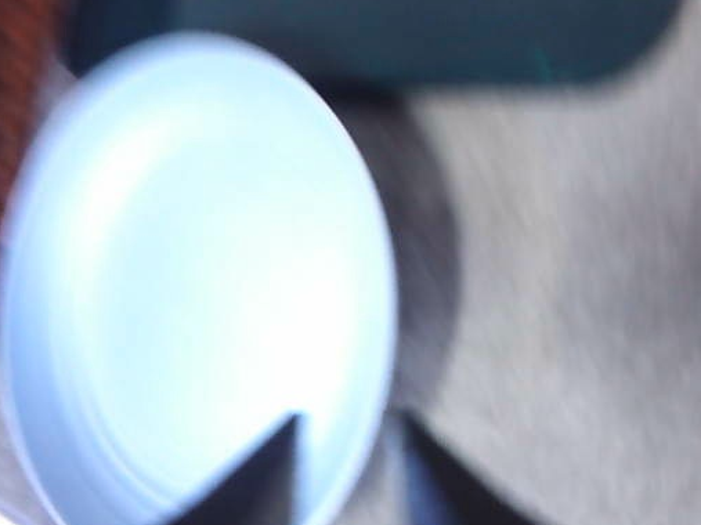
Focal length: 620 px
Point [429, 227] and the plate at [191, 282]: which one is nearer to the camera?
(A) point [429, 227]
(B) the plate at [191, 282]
A

